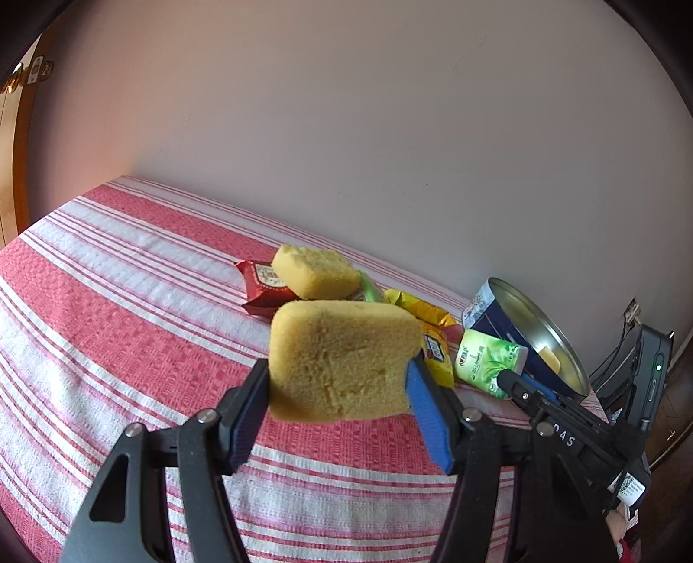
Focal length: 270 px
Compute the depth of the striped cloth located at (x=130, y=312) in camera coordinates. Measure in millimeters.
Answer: Roughly 149 mm.
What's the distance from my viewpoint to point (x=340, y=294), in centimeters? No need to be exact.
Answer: It's roughly 22 cm from the lens.
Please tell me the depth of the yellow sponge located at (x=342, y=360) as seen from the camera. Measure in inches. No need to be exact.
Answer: The camera is 4 in from the yellow sponge located at (x=342, y=360).
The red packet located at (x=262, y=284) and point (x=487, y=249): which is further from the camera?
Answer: Point (x=487, y=249), by depth.
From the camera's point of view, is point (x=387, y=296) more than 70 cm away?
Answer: nope
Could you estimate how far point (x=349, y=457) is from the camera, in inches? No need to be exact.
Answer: 6 in from the camera.
